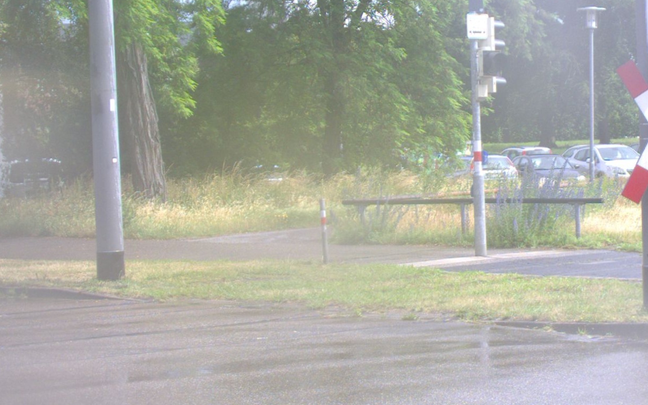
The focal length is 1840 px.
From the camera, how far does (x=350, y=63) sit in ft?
147

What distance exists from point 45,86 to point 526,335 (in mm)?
30010

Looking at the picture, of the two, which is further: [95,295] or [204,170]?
[204,170]

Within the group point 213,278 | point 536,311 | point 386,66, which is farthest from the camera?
point 386,66

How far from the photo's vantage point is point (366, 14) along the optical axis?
4169 centimetres

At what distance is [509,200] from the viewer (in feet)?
95.2

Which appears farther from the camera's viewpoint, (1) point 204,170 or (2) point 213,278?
(1) point 204,170

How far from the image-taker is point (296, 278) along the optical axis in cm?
2297

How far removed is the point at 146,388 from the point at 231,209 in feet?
74.3

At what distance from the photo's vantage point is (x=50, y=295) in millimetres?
21744

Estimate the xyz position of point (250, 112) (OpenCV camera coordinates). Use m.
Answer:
(-1.84, -2.22, 45.82)

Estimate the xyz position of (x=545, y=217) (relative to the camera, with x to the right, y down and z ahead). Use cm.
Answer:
(345, 24, 2849)

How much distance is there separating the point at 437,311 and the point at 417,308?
28 cm

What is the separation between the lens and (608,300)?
723 inches

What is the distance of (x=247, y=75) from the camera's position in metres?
46.4

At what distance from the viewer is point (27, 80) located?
141ft

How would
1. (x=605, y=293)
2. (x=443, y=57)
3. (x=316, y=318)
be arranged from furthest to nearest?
(x=443, y=57)
(x=605, y=293)
(x=316, y=318)

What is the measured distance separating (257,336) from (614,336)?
306cm

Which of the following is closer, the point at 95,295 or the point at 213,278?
the point at 95,295

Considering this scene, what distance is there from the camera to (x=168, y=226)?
3326cm

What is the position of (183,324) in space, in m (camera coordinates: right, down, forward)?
(-1.32, 1.14, 17.30)

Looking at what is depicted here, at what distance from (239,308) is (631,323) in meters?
5.28

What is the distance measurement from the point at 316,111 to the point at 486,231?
15.5 meters
